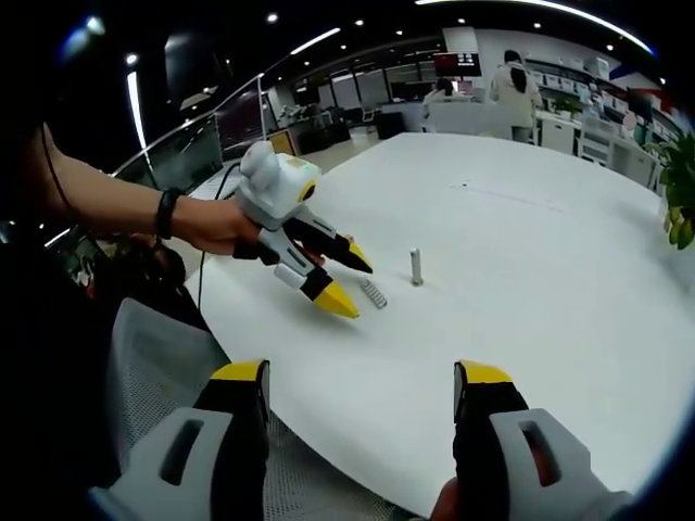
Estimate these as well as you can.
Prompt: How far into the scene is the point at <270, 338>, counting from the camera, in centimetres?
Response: Roughly 30.1 cm from the viewpoint.

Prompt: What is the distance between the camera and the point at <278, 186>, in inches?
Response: Close to 7.7 in.

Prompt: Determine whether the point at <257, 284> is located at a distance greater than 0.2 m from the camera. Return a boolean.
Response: True

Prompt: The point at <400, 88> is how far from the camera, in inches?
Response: The point at <400, 88> sits about 152.8 in away.

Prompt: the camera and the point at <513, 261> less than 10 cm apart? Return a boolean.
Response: False

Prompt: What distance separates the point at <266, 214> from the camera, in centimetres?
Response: It's about 20.8 cm away.

